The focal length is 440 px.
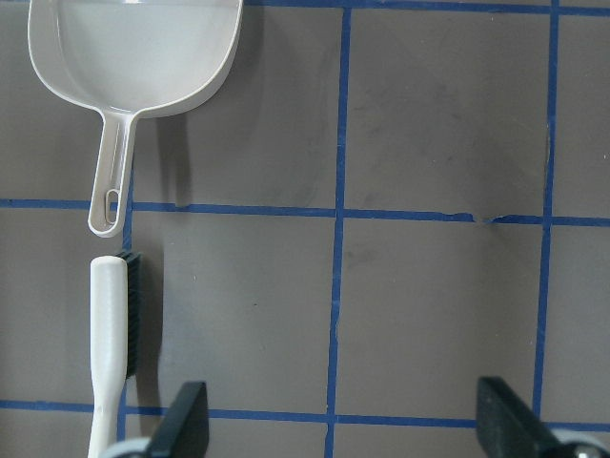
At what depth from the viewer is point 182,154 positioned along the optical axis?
0.507 metres

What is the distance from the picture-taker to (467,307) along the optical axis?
1.658ft

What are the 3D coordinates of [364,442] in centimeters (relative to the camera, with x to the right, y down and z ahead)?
(6.2, 25.1, 51.1)

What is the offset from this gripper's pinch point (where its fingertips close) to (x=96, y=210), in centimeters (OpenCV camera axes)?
(-22.0, -7.5, 27.0)

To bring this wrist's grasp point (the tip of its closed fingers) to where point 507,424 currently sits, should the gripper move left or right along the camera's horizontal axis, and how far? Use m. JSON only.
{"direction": "right", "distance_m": 0.044}

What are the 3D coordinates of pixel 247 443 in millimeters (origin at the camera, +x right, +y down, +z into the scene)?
(-74, 253, 514)

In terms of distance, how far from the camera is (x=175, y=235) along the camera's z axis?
510 mm

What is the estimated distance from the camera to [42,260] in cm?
51.3

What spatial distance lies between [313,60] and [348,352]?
1.105 ft

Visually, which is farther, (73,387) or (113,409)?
(73,387)

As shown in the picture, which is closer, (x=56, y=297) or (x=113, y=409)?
(x=113, y=409)

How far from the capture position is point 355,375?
509mm

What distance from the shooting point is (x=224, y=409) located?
0.513 m

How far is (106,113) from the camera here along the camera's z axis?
45.4 centimetres

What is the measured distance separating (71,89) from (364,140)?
33.9 centimetres

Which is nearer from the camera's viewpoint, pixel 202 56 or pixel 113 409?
pixel 113 409

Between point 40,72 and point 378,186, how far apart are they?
0.384m

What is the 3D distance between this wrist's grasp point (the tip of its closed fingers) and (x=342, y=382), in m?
0.371

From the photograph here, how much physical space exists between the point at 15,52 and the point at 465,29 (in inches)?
20.30

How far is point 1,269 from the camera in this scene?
513mm

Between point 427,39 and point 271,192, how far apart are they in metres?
0.248

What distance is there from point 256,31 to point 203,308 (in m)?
0.324

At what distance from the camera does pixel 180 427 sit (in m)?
0.116

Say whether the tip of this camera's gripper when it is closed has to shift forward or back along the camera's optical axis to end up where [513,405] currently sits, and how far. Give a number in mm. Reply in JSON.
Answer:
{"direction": "back", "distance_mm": 35}

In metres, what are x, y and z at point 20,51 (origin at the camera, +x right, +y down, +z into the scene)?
(-0.334, -0.201, 0.503)
